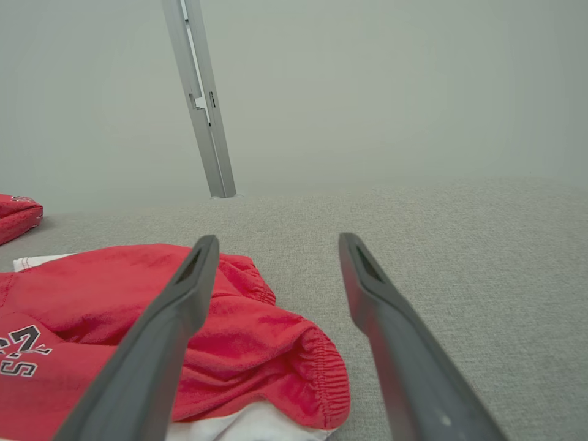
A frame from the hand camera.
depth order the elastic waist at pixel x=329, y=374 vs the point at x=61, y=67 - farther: The point at x=61, y=67
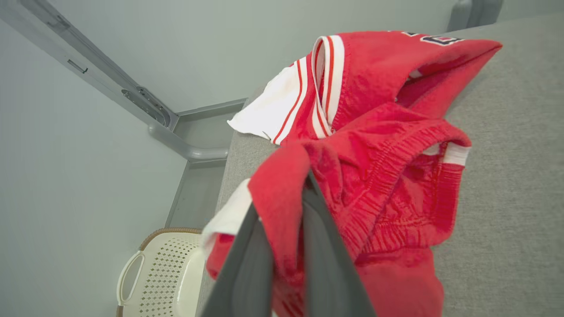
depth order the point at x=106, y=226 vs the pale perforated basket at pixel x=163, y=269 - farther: The pale perforated basket at pixel x=163, y=269
